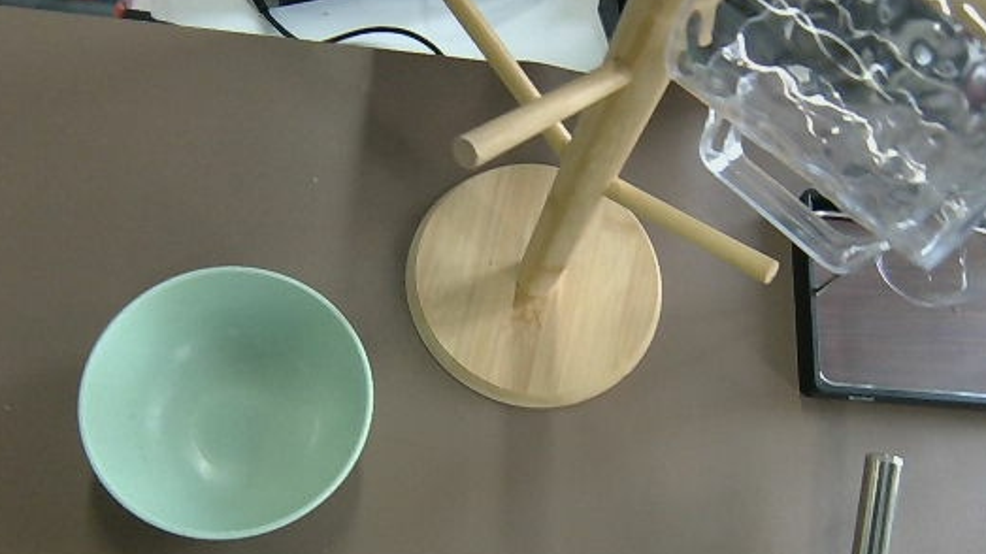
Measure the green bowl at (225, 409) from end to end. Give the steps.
Real size ≈ 13.3 cm
Opposite edges: (80, 403), (372, 403)
Size in pixels = 372 - 80 = 292 px
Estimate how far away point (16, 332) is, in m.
0.461
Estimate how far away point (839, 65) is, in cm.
23.5
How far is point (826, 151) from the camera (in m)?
0.245
